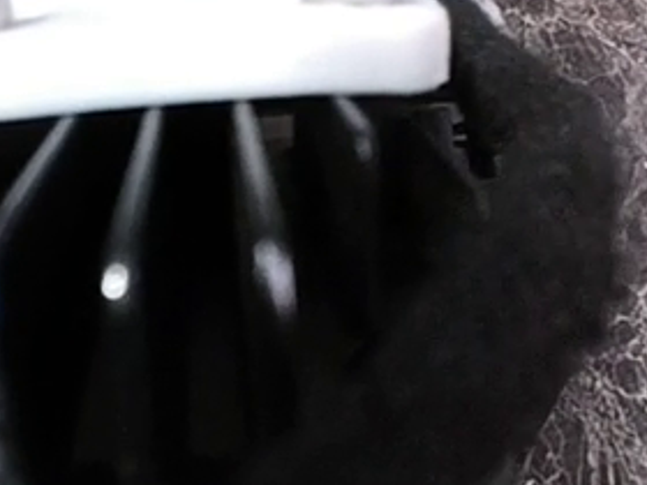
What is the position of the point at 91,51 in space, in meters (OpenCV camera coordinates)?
(-0.013, -0.011, 0.043)

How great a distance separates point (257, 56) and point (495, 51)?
0.015 m

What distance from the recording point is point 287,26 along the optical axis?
0.146ft

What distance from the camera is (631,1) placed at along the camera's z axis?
0.686 feet

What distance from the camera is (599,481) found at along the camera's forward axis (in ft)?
0.547

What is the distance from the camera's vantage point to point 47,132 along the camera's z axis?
0.140ft

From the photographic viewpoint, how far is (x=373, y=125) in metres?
0.044

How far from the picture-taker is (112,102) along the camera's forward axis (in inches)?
1.71

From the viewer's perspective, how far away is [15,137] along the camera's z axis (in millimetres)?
42

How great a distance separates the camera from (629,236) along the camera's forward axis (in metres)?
0.186

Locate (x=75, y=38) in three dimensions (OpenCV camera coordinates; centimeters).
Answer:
(-1.4, -1.2, 4.3)

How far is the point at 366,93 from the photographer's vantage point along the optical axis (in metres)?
0.045

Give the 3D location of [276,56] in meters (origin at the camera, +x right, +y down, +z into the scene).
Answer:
(-0.003, -0.011, 0.044)
